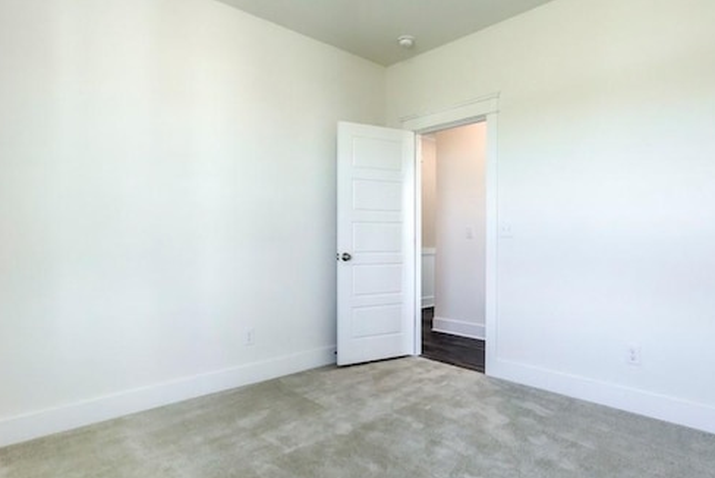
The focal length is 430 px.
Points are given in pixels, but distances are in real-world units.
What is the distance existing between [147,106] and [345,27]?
1.66 m

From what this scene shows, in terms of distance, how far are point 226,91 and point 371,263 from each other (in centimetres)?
180

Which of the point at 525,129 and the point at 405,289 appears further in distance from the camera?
the point at 405,289

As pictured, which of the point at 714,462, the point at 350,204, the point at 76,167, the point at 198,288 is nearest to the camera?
the point at 714,462

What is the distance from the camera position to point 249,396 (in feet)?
9.81

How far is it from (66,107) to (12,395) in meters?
1.62

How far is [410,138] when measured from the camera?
4068 millimetres

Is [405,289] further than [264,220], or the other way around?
[405,289]

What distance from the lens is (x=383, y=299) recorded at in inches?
152

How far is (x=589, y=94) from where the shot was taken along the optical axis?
2908mm

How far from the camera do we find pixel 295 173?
3596 mm

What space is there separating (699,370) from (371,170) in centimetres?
266

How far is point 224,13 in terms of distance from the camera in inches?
125

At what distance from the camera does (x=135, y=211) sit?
2773mm

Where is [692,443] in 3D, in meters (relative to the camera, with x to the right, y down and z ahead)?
(1.78, 1.08, 2.27)

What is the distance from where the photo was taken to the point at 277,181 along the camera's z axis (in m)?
3.48

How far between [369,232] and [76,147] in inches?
87.0

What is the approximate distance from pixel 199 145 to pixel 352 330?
6.25 ft

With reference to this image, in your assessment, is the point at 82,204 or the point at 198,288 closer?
the point at 82,204

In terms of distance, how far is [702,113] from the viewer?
2453 mm

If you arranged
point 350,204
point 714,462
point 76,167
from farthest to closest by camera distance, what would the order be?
point 350,204 → point 76,167 → point 714,462

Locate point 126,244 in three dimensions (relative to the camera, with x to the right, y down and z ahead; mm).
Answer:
(-1453, 32, 2733)

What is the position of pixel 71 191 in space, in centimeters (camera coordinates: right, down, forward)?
(-167, -28, 253)
